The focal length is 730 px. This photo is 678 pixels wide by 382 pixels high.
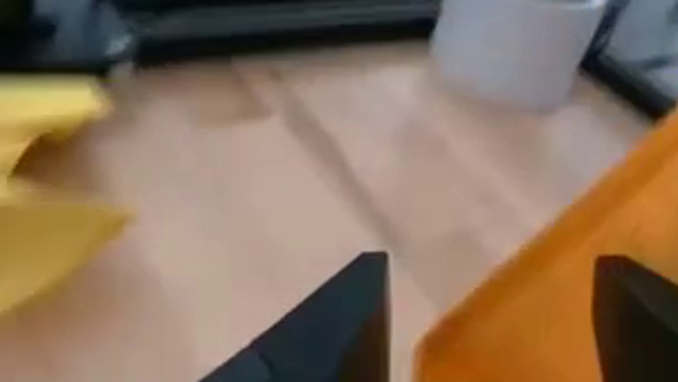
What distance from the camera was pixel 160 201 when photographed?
32.2cm

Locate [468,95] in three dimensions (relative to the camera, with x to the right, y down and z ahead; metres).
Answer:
(0.079, -0.058, 0.442)

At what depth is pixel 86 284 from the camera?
11.01 inches

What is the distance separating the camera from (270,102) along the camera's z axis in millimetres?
396

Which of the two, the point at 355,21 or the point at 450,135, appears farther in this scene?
the point at 355,21

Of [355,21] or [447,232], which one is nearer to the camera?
[447,232]

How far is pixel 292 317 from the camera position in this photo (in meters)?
0.086

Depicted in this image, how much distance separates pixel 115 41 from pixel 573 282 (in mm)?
298

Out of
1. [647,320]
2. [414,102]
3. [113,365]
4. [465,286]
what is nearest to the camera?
[647,320]

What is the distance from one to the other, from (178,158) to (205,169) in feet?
0.045

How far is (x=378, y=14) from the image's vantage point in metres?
0.470

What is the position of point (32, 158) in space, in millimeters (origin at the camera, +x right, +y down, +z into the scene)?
(-130, -14, 328)

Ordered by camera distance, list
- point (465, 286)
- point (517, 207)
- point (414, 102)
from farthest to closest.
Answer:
1. point (414, 102)
2. point (517, 207)
3. point (465, 286)

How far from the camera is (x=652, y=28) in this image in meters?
2.546

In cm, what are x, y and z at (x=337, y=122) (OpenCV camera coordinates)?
(0.1, -3.7, 39.3)

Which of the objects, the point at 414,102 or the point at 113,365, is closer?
the point at 113,365

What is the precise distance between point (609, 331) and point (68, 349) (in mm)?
208

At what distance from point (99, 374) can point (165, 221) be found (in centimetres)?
7.8

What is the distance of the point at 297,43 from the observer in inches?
17.49

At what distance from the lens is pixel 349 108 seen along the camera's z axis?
0.405 metres

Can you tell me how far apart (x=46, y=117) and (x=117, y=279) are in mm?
73

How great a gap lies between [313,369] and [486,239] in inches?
11.06

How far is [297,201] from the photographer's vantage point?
33.9 cm
